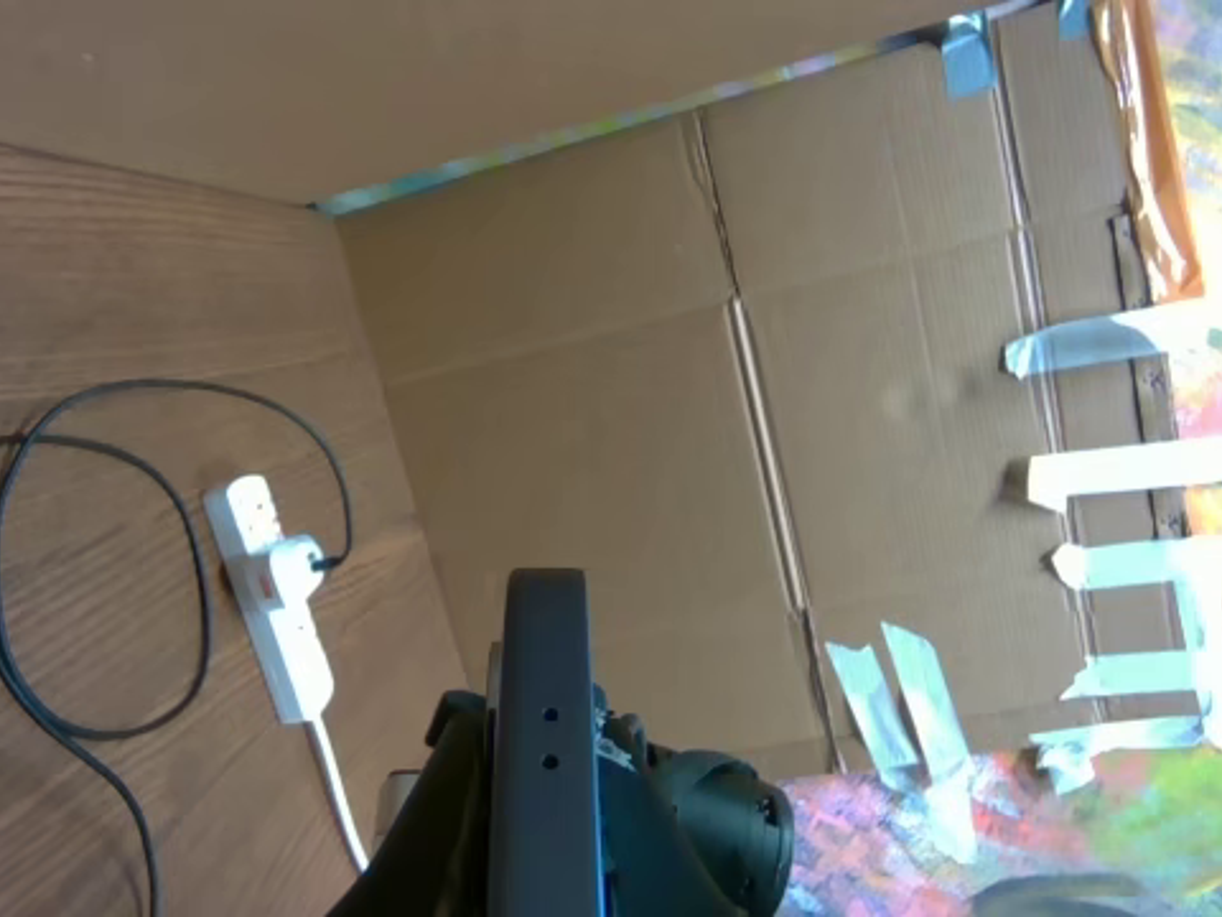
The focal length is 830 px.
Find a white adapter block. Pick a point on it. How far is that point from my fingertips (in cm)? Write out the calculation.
Where the fingertips would meet: at (543, 752), depth ≈ 9.5 cm
White adapter block: at (271, 561), depth ≈ 64.3 cm
Forward = object depth - fingertip depth = 64.3 - 9.5 = 54.8 cm
Right of the fingertips ≈ -21.8 cm
Down from the fingertips ≈ 4.6 cm
Total distance = sqrt(forward^2 + right^2 + down^2) = sqrt(54.8^2 + (-21.8)^2 + 4.6^2) = 59.2 cm
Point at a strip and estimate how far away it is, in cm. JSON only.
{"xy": [1169, 329], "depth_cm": 86.6}
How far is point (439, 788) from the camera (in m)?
0.073
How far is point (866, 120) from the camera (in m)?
0.879
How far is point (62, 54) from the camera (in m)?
0.442
